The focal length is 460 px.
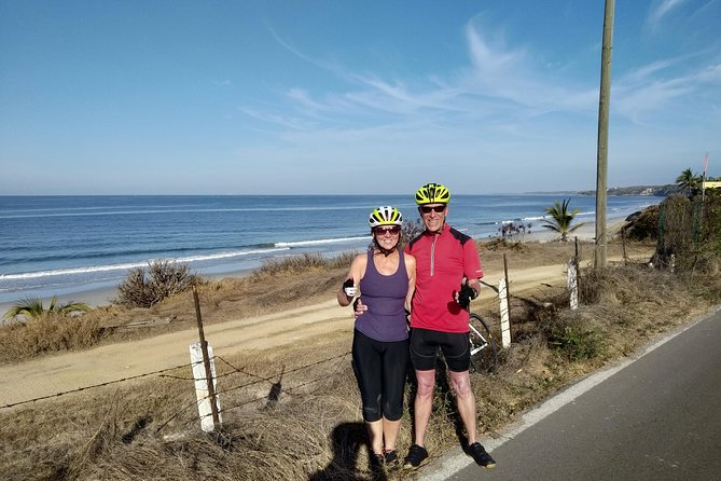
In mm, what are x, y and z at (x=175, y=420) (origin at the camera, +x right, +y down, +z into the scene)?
(-2044, 1978, 5121)

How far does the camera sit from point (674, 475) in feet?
10.4

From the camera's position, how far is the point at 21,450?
14.5 ft

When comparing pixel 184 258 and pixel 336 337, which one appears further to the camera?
pixel 184 258

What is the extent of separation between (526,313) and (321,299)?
17.7 ft

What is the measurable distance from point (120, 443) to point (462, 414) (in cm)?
249

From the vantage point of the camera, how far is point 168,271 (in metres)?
13.6

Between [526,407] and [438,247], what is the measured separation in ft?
6.68

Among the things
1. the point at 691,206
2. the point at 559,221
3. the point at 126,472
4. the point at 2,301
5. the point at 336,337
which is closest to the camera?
the point at 126,472

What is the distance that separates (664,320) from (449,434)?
5.01 m

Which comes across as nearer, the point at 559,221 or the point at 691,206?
the point at 691,206

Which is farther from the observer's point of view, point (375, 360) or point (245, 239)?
point (245, 239)

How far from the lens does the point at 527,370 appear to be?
203 inches

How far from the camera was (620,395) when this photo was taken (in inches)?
178

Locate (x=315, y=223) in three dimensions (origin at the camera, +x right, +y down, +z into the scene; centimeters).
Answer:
(-589, -217, 6041)

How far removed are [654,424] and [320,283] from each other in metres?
9.98

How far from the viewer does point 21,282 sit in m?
22.5

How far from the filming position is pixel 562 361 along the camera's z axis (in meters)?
5.39

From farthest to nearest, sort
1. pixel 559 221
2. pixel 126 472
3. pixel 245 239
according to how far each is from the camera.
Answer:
pixel 245 239
pixel 559 221
pixel 126 472

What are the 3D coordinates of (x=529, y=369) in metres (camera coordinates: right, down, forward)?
(1.89, 1.44, 5.18)

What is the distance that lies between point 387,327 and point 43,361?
718 centimetres

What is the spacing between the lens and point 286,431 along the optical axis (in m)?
3.40

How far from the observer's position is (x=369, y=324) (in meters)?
3.24
